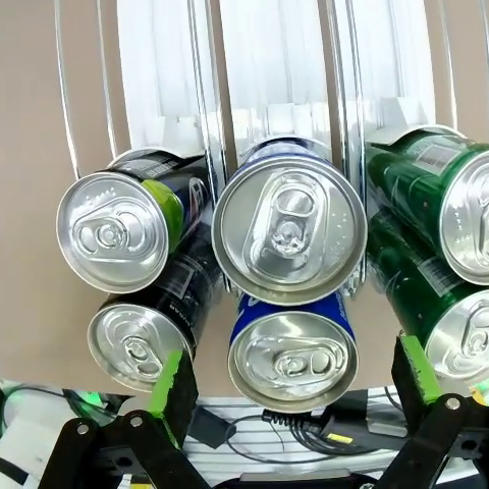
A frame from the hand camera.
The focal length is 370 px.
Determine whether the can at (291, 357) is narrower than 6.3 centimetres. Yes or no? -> yes
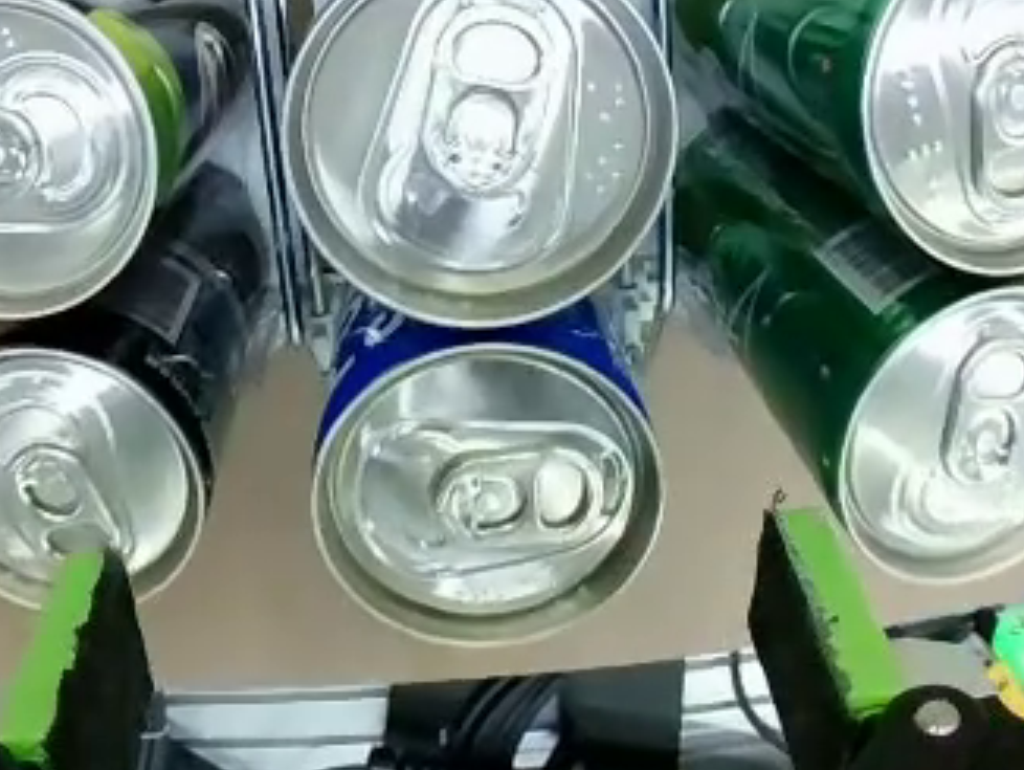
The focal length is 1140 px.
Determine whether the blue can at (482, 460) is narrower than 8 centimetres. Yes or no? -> yes
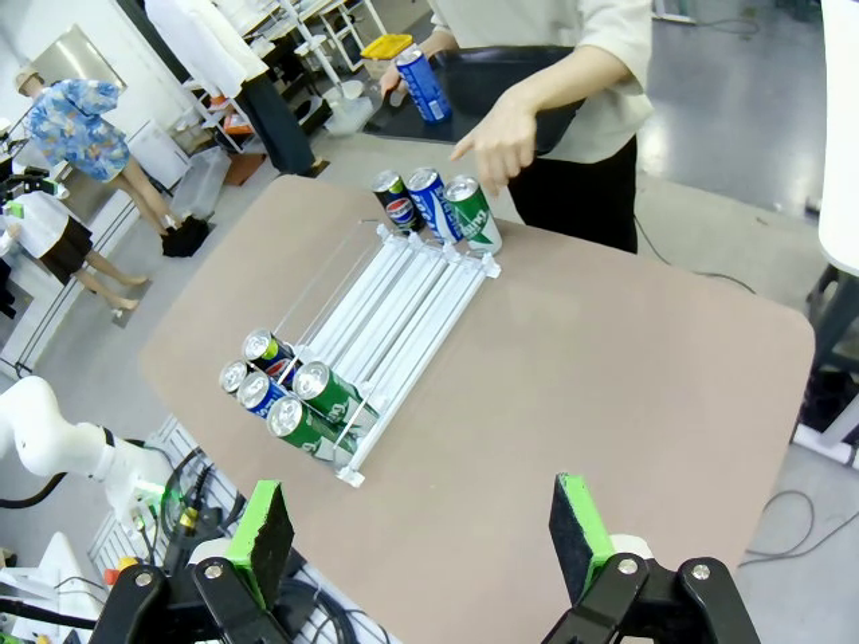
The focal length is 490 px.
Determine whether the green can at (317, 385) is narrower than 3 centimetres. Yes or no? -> no
